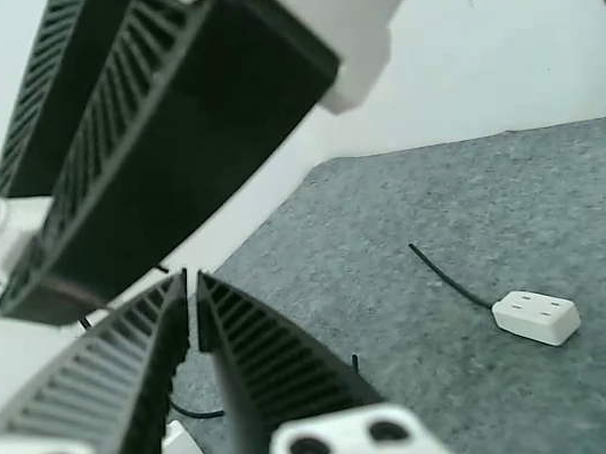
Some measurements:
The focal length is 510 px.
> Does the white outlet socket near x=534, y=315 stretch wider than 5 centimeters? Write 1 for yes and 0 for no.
0
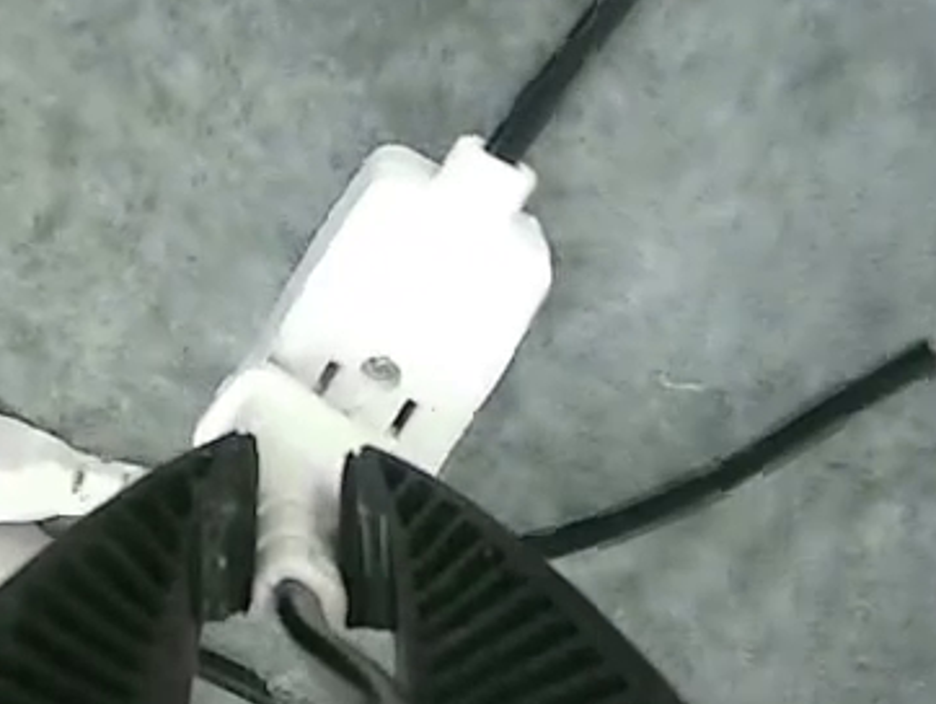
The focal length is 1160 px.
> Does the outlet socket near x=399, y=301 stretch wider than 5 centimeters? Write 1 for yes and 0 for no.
0
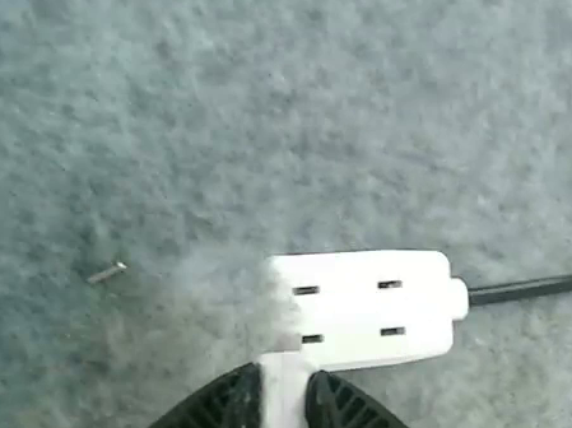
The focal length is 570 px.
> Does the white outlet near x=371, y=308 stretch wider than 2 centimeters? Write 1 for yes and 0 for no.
1
